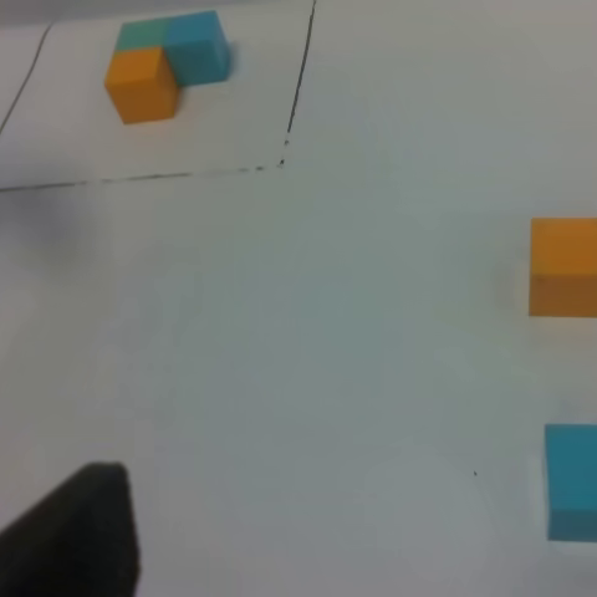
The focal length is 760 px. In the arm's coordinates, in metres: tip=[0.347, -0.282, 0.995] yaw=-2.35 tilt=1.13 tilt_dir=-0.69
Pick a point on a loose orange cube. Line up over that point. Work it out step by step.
Loose orange cube: pixel (570, 266)
Where the gripper would land: below the image
Gap right in the image ≈ 0.079 m
Gap up in the image ≈ 0.203 m
Image right, in the arm's axes = (cos(yaw), sin(yaw)) = (cos(-2.35), sin(-2.35)) = (-0.703, -0.711)
Image up, in the arm's axes = (-sin(yaw), cos(yaw)) = (0.711, -0.703)
Move = gap right × image right + gap up × image up = 0.079 × (-0.703, -0.711) + 0.203 × (0.711, -0.703) = (0.089, -0.199) m
Goal = tip + move = (0.347, -0.282) + (0.089, -0.199) = (0.436, -0.481) m
Distance to move = √(0.089² + (-0.199)²) = 0.218 m
Lined up already (within 0.02 m)? 0.218 ≥ 0.02, so no
